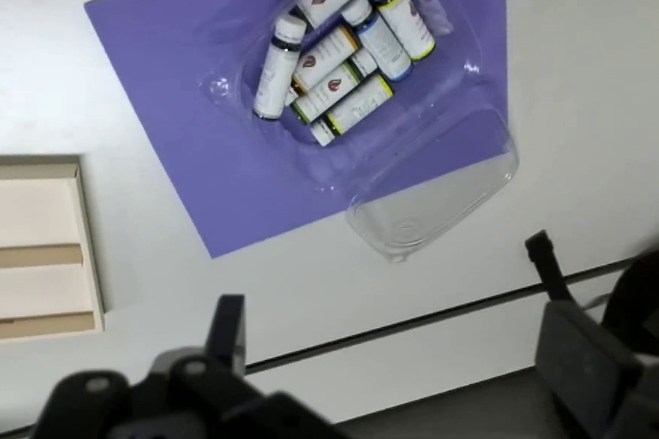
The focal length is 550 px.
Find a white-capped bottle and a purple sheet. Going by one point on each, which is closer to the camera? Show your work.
White-capped bottle: pixel (290, 26), depth ≈ 40.5 cm
Purple sheet: pixel (250, 199), depth ≈ 53.7 cm
Depths: 40.5 < 53.7
Answer: white-capped bottle
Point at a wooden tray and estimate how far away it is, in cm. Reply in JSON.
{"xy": [10, 289], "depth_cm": 53.6}
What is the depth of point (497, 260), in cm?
66.8
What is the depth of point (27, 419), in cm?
65.5
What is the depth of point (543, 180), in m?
0.608
